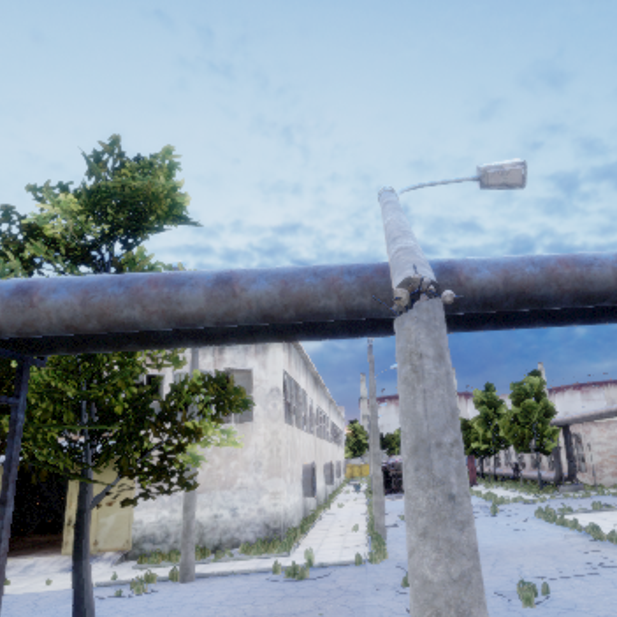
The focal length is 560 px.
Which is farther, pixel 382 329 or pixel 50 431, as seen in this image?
pixel 50 431

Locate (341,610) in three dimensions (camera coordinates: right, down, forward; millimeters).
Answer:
(924, 7242, 13888)

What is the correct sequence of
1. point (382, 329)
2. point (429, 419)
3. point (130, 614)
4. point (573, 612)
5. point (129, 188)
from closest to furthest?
point (429, 419), point (382, 329), point (129, 188), point (573, 612), point (130, 614)

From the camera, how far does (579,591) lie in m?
13.1

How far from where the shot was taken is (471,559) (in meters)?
3.40

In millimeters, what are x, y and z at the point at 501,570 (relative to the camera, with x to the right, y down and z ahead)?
(5822, 7776, 16308)

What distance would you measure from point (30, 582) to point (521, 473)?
36219mm

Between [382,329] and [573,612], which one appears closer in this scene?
[382,329]

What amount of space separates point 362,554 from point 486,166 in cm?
1740

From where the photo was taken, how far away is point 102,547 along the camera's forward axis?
1044 inches

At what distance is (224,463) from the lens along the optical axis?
2682 centimetres

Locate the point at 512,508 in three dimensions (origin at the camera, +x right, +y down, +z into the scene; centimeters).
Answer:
(1227, 1192, 3241)

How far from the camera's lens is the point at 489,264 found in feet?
17.9

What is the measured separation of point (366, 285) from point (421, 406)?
196 cm

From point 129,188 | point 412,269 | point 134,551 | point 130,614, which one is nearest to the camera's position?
point 412,269

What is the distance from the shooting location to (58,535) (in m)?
36.9

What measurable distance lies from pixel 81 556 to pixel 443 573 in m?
8.53

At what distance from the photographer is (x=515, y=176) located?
873 centimetres

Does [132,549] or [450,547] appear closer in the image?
[450,547]

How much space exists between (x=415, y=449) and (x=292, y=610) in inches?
495

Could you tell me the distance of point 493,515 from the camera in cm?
2939

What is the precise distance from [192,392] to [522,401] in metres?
36.5

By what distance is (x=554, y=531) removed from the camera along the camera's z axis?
73.6 feet
